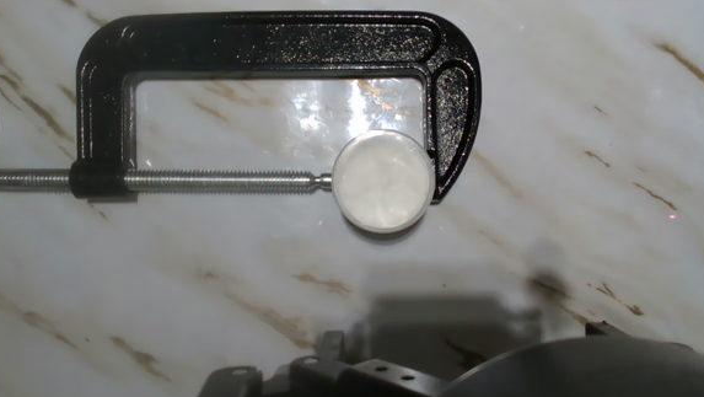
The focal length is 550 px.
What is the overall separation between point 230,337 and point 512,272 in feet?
0.731

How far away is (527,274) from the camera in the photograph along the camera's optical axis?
42.3 centimetres

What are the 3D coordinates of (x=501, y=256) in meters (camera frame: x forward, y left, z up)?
(0.424, -0.115, -0.044)

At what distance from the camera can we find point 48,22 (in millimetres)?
429

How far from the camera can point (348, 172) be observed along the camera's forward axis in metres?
0.353

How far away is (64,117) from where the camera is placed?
1.408ft

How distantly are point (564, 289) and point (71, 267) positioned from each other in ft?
1.238

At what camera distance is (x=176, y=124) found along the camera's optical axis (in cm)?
42.7

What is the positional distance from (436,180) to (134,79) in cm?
23.8

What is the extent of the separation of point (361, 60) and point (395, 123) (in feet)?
0.174

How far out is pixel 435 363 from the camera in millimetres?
426

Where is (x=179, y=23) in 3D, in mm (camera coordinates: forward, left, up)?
(413, 126, 128)

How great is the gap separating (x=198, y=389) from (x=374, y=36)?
299mm

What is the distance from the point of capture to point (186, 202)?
0.428m

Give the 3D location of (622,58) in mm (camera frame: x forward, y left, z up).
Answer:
(418, -205, 106)

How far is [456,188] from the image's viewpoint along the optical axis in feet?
1.389

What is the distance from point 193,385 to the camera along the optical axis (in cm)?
43.1

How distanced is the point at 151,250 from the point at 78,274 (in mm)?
59
